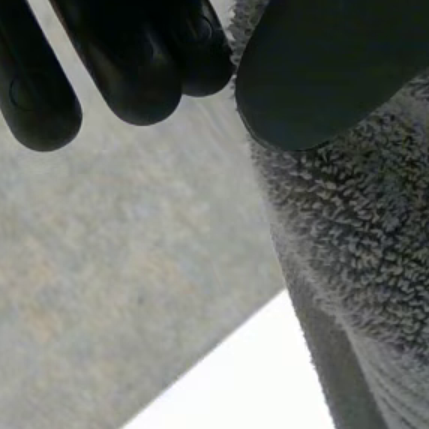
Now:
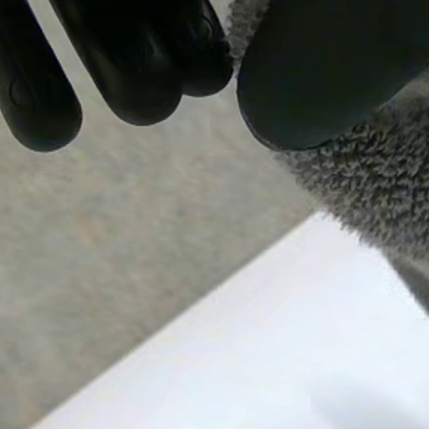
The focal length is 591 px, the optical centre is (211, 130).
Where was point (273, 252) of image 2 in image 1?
[237, 338]
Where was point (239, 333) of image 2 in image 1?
out of view
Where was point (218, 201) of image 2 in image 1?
[178, 287]
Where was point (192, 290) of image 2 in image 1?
[155, 382]
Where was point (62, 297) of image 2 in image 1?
[16, 398]
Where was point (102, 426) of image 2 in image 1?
out of view
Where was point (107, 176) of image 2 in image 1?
[63, 266]
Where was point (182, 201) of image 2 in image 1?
[141, 289]
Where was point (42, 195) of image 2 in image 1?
out of view
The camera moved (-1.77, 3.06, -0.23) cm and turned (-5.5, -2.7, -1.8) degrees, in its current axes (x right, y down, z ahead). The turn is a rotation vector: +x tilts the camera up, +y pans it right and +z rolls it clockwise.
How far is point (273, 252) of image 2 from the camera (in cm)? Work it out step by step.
Match in image 1: (237, 338)
Lens distortion: small
Without the rotation = (237, 338) rotated by (5.5, 2.7, 1.8) degrees = (258, 278)
Disparity in y = 278 - 252 = 26 px
Pixels from centre = 278 - 130 = 148 px
Depth = (focal length · move down - pixels from centre · move ahead) / disparity = (591 · 3.06 - 148 · (-0.23)) / 26 = (1808.46 - (-34.04)) / 26 = 1842.5 / 26 = 70.9 cm
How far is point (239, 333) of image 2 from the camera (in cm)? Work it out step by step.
Match in image 1: out of view, so can't triangulate
Depth ≈ 57.4 cm
